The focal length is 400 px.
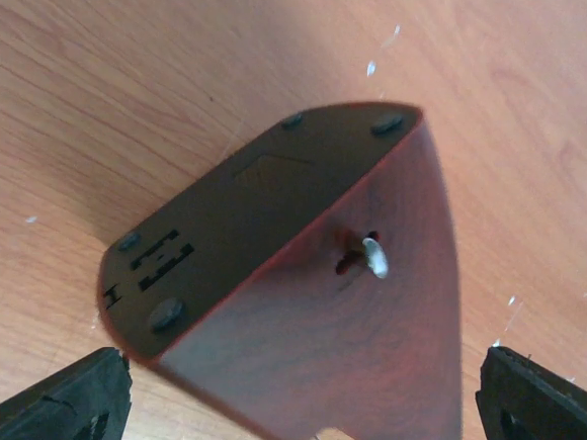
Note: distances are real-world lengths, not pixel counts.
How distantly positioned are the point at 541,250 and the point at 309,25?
0.853 feet

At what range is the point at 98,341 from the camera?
0.540ft

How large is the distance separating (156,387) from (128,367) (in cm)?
9.0

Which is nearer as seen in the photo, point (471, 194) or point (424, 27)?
point (424, 27)

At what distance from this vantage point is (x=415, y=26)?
250mm

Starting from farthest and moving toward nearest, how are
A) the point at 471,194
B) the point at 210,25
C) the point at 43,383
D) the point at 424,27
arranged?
the point at 471,194 > the point at 424,27 > the point at 210,25 > the point at 43,383

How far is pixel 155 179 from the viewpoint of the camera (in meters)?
0.175

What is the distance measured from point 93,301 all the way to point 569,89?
1.298ft

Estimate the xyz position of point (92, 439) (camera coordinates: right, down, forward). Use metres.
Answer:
(-0.042, 0.046, 0.081)

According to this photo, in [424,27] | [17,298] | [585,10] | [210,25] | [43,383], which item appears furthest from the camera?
[585,10]

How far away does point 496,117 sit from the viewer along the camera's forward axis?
0.290 meters

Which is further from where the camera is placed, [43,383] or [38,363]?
[38,363]

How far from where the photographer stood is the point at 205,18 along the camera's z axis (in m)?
0.186

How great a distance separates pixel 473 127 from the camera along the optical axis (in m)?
0.278

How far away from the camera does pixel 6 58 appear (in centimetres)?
14.9

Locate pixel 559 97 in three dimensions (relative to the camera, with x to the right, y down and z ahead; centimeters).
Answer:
(22.5, -10.4, 33.2)

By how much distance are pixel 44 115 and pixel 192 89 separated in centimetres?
6.2

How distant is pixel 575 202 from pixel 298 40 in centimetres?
29.5

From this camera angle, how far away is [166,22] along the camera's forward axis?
177 millimetres

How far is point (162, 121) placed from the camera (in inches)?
6.95

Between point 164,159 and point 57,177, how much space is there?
0.043 meters

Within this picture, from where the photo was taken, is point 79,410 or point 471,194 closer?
point 79,410

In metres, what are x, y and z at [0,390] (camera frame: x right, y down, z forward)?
(-0.111, 0.065, 0.148)
